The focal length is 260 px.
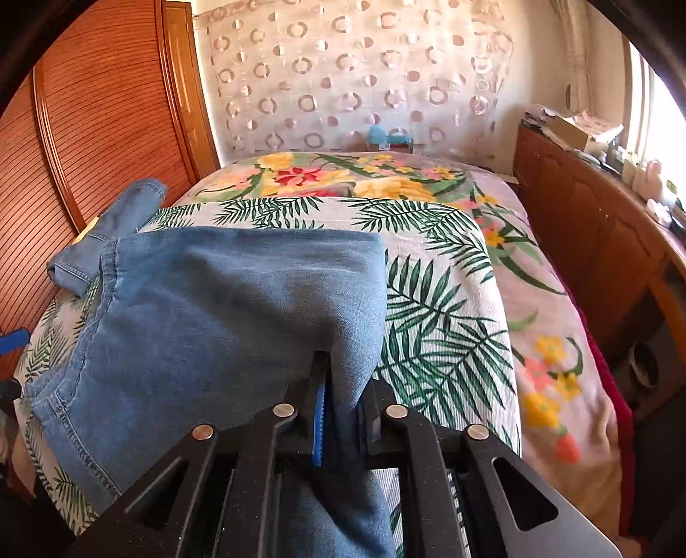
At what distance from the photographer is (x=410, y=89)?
132.7 centimetres

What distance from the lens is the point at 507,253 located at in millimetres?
680

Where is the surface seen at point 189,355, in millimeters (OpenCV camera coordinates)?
(-85, 35, 133)

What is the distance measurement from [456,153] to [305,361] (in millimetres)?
1889

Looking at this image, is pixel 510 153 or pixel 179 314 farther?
pixel 510 153

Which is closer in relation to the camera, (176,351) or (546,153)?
(176,351)

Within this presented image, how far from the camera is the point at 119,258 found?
0.587 ft

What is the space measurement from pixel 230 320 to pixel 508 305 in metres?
0.626

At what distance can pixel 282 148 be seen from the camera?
1.789 meters

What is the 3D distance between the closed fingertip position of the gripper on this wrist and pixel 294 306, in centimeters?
3.8

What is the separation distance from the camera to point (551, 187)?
1052mm

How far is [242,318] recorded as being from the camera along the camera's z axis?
140 millimetres

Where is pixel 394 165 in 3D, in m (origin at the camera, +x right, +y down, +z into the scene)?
(0.239, -0.571, 1.103)

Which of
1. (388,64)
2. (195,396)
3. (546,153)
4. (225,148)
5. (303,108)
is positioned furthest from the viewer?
(225,148)

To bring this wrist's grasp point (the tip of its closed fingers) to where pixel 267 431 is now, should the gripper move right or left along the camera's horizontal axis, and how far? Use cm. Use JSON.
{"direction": "left", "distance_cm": 2.1}

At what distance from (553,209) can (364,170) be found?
1.036m

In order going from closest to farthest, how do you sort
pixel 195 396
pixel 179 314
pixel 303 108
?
pixel 195 396 < pixel 179 314 < pixel 303 108

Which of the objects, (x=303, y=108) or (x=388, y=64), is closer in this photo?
(x=388, y=64)

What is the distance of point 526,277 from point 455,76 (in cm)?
142.4

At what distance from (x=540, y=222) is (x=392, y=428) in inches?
65.85

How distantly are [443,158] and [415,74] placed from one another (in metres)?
0.617

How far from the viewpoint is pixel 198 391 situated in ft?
0.403

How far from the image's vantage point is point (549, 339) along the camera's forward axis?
48.0cm

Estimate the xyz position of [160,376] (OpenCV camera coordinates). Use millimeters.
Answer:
(-105, 48, 127)

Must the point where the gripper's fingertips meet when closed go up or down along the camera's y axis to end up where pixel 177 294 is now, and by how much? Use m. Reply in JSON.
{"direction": "up", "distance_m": 0.036}

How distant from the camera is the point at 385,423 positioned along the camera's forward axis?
73mm

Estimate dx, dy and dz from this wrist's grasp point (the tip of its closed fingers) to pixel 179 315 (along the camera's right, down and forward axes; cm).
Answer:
(-10.3, -2.2, 2.0)
